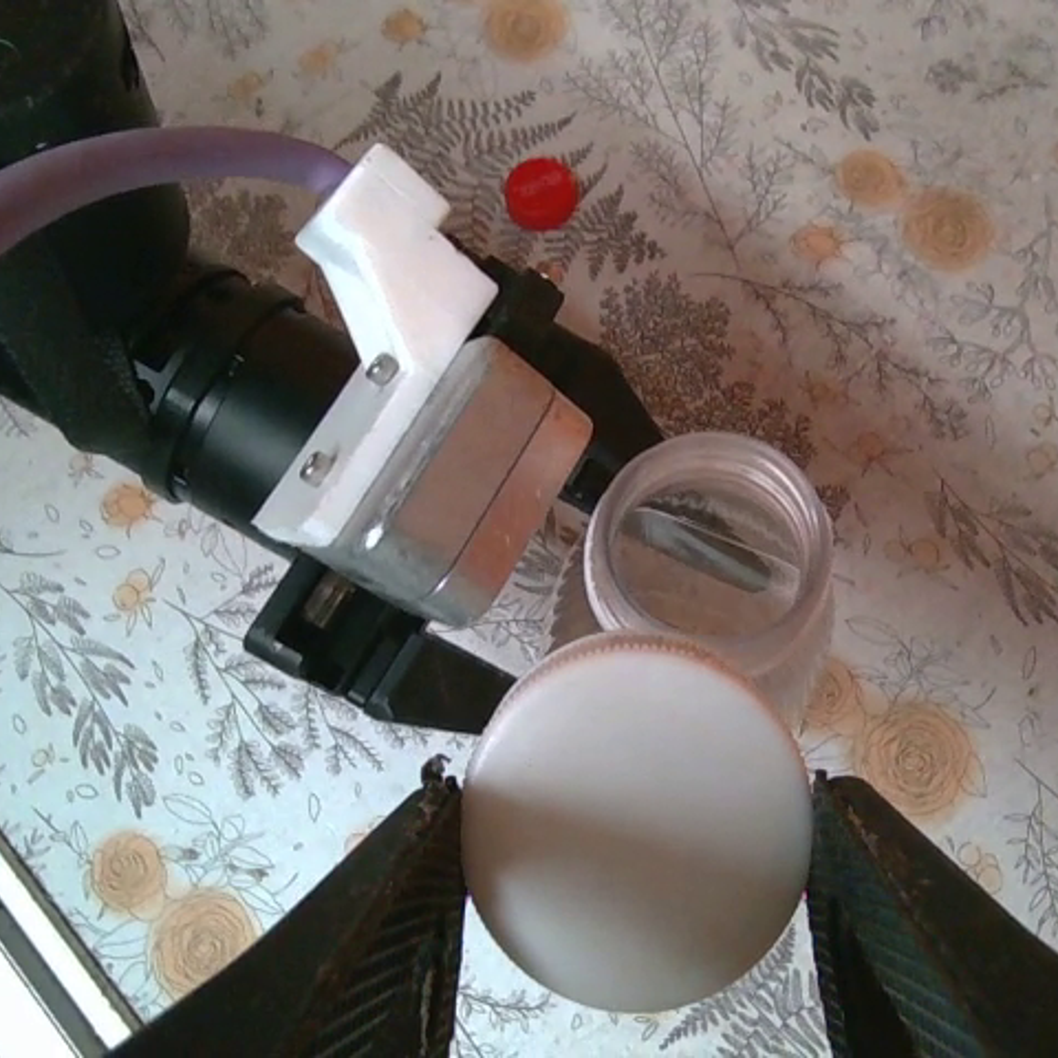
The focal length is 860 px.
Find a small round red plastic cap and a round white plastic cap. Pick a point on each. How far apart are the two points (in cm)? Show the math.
Small round red plastic cap: pixel (543, 192), depth ≈ 36.1 cm
Round white plastic cap: pixel (638, 821), depth ≈ 9.3 cm
Offset in the image plane ≈ 17.9 cm
Depth offset = 36.1 - 9.3 = 26.8 cm
Straight-line distance = sqrt(offset in the image plane^2 + depth offset^2) = sqrt(17.9^2 + 26.8^2) = 32.2 cm
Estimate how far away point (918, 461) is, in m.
0.339
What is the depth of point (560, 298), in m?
0.147
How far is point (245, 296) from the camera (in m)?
0.193
